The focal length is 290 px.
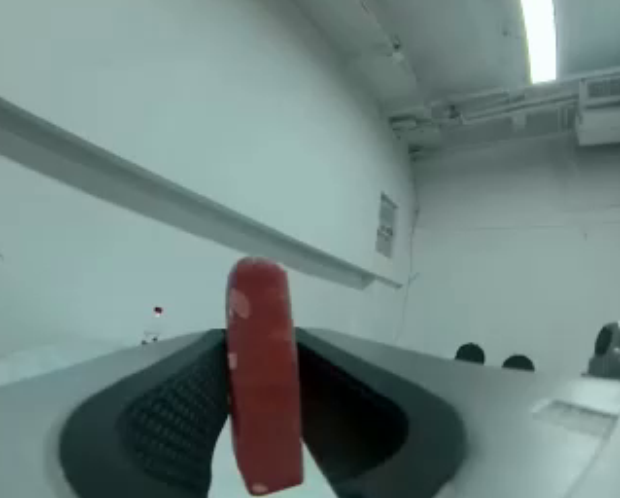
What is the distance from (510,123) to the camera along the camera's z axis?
2.905 meters

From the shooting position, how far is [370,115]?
271.9 cm

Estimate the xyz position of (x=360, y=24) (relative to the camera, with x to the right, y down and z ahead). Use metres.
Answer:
(0.465, -1.666, 1.863)

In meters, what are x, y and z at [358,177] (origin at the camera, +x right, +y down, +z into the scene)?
(0.426, -0.594, 2.491)

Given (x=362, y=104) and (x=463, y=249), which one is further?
(x=463, y=249)

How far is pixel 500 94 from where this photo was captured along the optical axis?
7.922 feet

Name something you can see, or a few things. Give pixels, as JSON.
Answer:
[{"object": "meat", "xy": [265, 370]}]

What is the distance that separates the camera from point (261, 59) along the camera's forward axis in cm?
149.7

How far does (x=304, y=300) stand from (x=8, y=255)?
1.843m

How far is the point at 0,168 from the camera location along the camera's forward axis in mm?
666

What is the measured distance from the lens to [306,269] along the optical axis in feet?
7.316

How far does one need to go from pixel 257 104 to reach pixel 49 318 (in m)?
1.481

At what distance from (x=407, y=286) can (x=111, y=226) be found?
3.222 meters

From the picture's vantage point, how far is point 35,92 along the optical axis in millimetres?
624

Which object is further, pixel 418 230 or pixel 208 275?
pixel 418 230

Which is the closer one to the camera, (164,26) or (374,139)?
(164,26)

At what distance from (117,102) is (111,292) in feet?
2.663

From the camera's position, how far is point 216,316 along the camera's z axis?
61.88 inches
